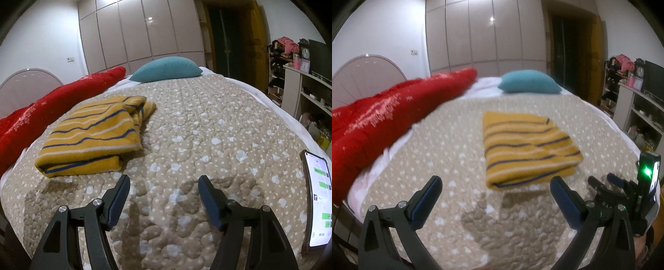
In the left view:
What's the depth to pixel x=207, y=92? 36.7 centimetres
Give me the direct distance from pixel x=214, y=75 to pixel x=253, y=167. 57.4 centimetres
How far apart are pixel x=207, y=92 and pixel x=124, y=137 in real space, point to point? 31.9 centimetres
